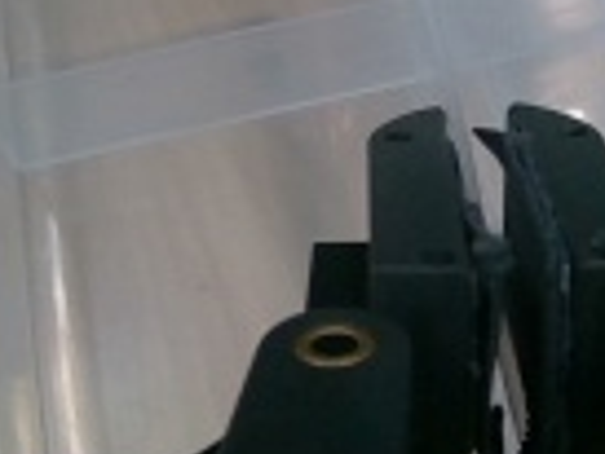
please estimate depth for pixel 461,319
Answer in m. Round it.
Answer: Around 0.08 m
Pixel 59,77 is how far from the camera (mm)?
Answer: Around 332 mm
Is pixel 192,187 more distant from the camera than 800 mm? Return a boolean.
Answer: False
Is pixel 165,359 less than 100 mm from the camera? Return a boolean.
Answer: False
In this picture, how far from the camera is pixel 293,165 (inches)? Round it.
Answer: Around 12 in
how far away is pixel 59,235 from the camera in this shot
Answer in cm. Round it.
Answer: Around 31 cm
